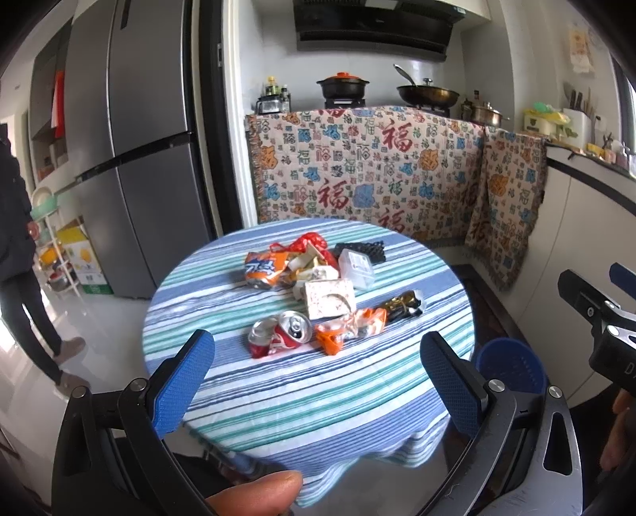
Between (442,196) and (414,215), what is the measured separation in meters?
0.151

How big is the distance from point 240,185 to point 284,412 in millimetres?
771

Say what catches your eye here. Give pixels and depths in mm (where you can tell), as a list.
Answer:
- orange wrapper (352, 328): 348 mm
- striped cloth (302, 401): 276 mm
- cloth-draped stove counter (358, 167): 850 mm
- crushed red can (280, 334): 325 mm
- person (20, 254)
- crushed orange can (264, 270): 450 mm

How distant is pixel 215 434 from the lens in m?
0.230

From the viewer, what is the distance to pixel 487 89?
0.909m

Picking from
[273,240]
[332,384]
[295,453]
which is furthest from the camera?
[273,240]

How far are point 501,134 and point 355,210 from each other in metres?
0.719

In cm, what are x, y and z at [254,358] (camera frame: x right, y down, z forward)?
(-9.0, 14.0, 33.5)

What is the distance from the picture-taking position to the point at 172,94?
61.3 centimetres

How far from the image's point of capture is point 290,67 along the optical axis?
1.045 m

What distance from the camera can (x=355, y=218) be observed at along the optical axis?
961mm

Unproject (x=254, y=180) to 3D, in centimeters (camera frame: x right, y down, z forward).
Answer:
(-23.3, -31.5, 87.2)

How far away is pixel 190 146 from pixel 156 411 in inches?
36.34

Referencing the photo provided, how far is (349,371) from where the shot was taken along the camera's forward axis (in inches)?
12.30

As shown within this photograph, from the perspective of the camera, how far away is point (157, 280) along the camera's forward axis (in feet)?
3.501

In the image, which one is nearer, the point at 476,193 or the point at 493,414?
the point at 493,414

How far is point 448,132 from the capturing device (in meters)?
0.754

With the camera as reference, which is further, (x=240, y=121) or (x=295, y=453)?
(x=240, y=121)
